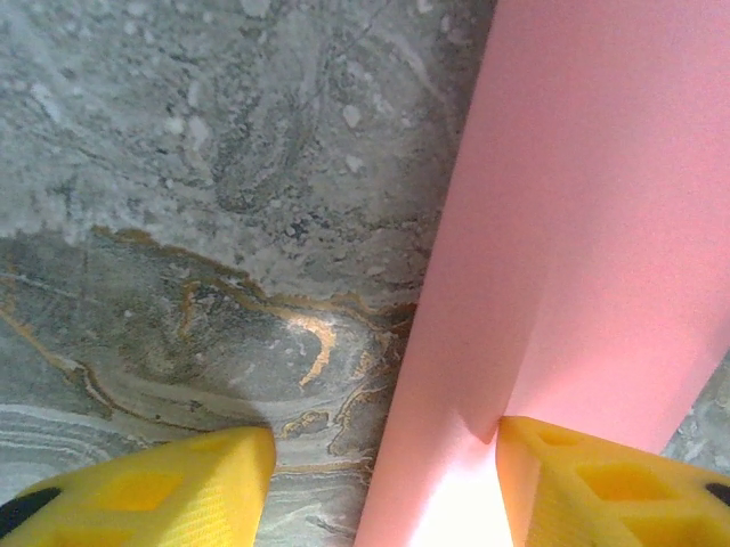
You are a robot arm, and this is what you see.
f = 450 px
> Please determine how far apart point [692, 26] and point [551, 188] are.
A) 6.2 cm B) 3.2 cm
B) 3.2 cm
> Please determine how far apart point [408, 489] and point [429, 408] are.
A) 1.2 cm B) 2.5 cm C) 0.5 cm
B) 2.5 cm
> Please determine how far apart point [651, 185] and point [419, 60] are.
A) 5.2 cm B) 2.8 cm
A) 5.2 cm
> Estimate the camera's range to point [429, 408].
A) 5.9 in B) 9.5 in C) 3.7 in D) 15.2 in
C) 3.7 in
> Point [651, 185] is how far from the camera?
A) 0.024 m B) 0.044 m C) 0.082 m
C) 0.082 m
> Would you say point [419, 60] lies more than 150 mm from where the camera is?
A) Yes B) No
B) No
